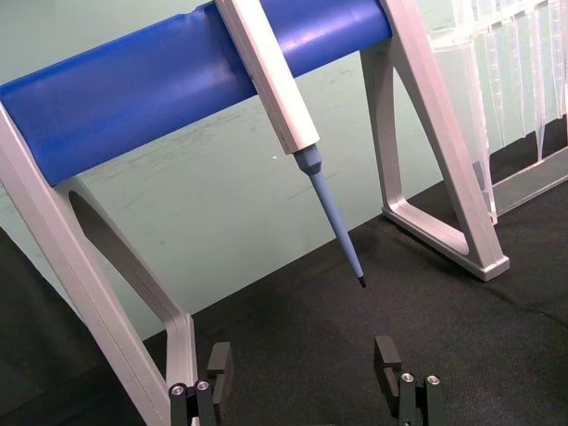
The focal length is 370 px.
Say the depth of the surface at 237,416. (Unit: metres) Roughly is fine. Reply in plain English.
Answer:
The camera is 0.26 m from the surface at 237,416.
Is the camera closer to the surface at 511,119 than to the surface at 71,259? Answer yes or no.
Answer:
No
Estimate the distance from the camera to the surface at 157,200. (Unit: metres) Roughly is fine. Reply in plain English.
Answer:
The surface at 157,200 sits about 0.64 m away.
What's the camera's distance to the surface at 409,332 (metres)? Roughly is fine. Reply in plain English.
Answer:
Close to 0.28 m.
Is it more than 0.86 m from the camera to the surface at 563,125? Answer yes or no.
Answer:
No
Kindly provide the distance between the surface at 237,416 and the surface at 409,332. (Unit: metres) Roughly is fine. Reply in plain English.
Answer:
Just about 0.14 m.
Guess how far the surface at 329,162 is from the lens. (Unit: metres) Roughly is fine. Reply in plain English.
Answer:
I'd say 0.73 m.
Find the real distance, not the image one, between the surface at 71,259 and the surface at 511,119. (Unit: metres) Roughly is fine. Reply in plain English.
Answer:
Somewhere around 0.84 m.
